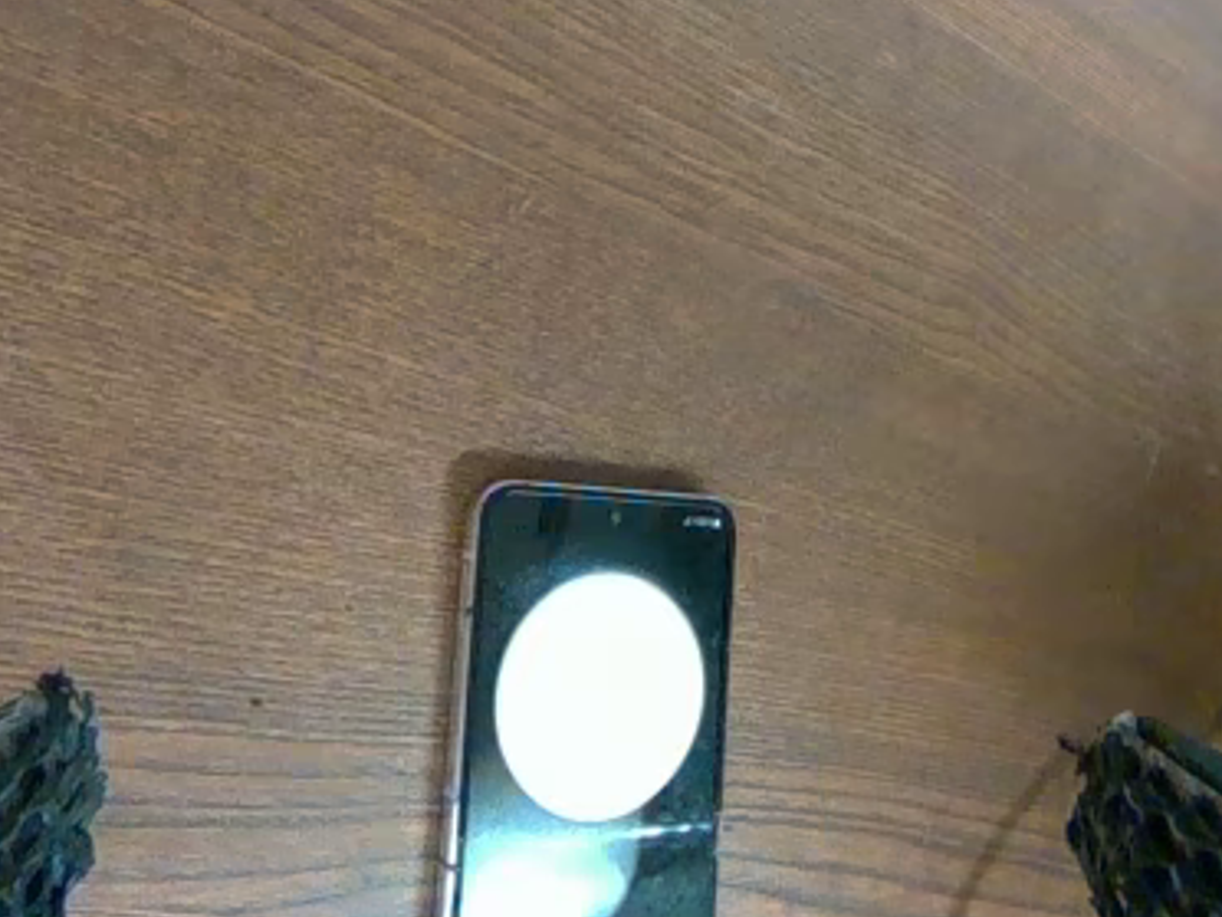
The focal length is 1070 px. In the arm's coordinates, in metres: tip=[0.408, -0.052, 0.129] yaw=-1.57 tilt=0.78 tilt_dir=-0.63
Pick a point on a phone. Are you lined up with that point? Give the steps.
Phone: pixel (592, 734)
Going straight down, the gripper lands at: (250, 642)
Gap right in the image: about 0.077 m
Gap up in the image: about -0.023 m
Image right, in the arm's axes = (cos(yaw), sin(yaw)) = (cos(-1.57), sin(-1.57)) = (0.001, -1.000)
Image up, in the arm's axes = (-sin(yaw), cos(yaw)) = (1.000, 0.001)
Move = gap right * image right + gap up * image up = 0.077 * (0.001, -1.000) + (-0.023) * (1.000, 0.001) = (-0.023, -0.077) m
Target = tip + move = (0.408, -0.052) + (-0.023, -0.077) = (0.385, -0.129) m
Length of the move = sqrt((-0.023)^2 + (-0.077)^2) = 0.080 m
Lined up (within 0.02 m)? 0.080 >= 0.02, so no
